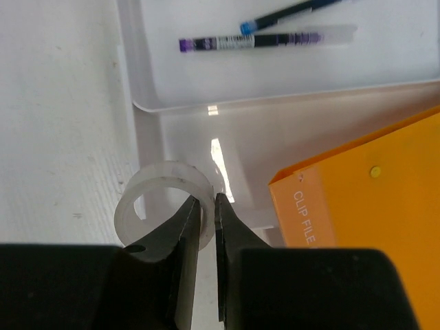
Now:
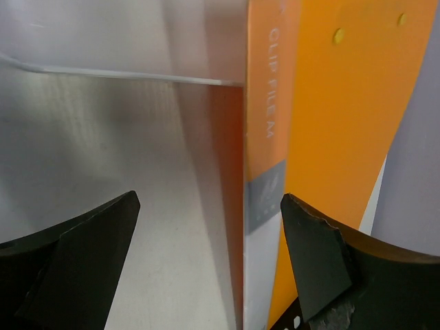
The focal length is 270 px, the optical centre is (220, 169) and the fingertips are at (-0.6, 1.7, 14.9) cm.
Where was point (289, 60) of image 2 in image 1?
[321, 206]
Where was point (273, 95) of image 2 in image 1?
[309, 229]
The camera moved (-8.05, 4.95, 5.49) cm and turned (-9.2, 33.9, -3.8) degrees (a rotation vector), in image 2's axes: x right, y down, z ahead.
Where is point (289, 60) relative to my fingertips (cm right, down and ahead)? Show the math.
Same point in image 1: (321, 206)
Lens distortion: small
With the camera's turn undone = (321, 206) rotated by (9.2, -33.9, 3.8) degrees = (154, 162)
Disparity in x = 154 - 289 = -135 px
Pixels from centre = 154 - 220 = -66 px
Depth = (focal length × move right - pixels from centre × move ahead) / disparity = (270 × (-8.05) - (-66) × 5.49) / (-135) = (-2173.5 - (-362.34)) / (-135) = -1811.16 / (-135) = 13.4 cm
Right of the camera = (x - centre x) × depth / focal length = (289 - 220) × 13.4 / 270 = 3.4 cm
Down from the camera = (y - centre y) × depth / focal length = (60 - 169) × 13.4 / 270 = -5.4 cm
From the fingertips = (right, down, depth) - fingertips = (3.4, -5.4, 13.4) - (-0.6, 1.7, 14.9) = (4.0, -7.1, -1.5) cm
Between the fingers? no
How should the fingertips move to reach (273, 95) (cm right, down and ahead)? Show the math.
Same point in image 1: (309, 229)
Lens distortion: small
With the camera's turn undone = (309, 229) rotated by (9.2, -33.9, 3.8) degrees = (141, 183)
Disparity in x = 141 - 273 = -132 px
Pixels from centre = 141 - 220 = -79 px
Depth = (focal length × move right - pixels from centre × move ahead) / disparity = (270 × (-8.05) - (-79) × 5.49) / (-132) = (-2173.5 - (-433.71)) / (-132) = -1739.79 / (-132) = 13.2 cm
Right of the camera = (x - centre x) × depth / focal length = (273 - 220) × 13.2 / 270 = 2.6 cm
Down from the camera = (y - centre y) × depth / focal length = (95 - 169) × 13.2 / 270 = -3.6 cm
From the fingertips = (right, down, depth) - fingertips = (2.6, -3.6, 13.2) - (-0.6, 1.7, 14.9) = (3.2, -5.3, -1.7) cm
Between the fingers? no
